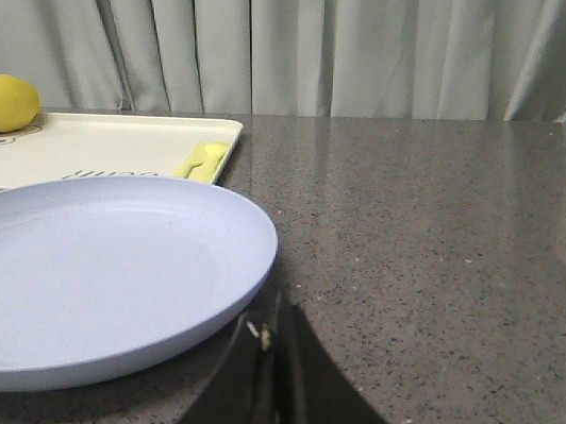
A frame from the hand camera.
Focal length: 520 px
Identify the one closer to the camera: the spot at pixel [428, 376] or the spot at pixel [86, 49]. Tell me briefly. Should be the spot at pixel [428, 376].
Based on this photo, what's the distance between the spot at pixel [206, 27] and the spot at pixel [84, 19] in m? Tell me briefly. That's roughly 0.168 meters.
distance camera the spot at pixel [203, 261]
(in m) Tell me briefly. Roughly 0.337 meters from the viewpoint.
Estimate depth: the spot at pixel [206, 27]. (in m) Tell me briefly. 0.718 meters, roughly.
